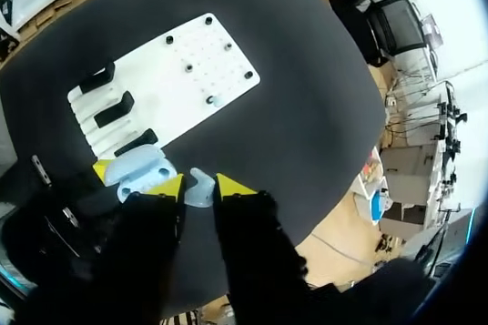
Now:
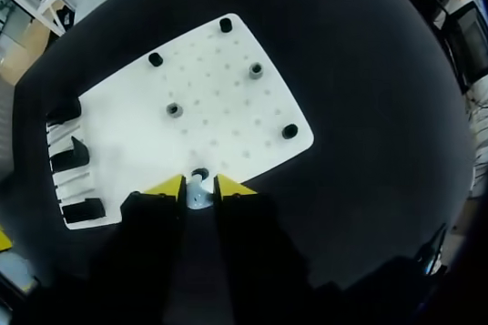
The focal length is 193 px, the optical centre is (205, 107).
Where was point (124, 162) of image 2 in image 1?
[159, 104]
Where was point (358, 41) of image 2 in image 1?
[281, 29]
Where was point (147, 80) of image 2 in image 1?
[164, 52]
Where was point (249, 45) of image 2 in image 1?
[222, 33]
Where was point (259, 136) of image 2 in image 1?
[233, 78]
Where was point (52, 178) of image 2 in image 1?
[86, 139]
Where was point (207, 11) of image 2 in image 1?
[193, 9]
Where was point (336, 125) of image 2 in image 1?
[270, 72]
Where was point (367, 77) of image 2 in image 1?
[285, 49]
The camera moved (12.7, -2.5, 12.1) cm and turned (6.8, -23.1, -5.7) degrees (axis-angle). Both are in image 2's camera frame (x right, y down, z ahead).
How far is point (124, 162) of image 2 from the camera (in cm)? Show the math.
In image 1: (159, 104)
Lens distortion: too large to triangulate
Depth by eye ~ 17.2 cm
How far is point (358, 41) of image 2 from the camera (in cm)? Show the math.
In image 1: (281, 29)
Lens distortion: too large to triangulate
Depth by eye ~ 16.1 cm
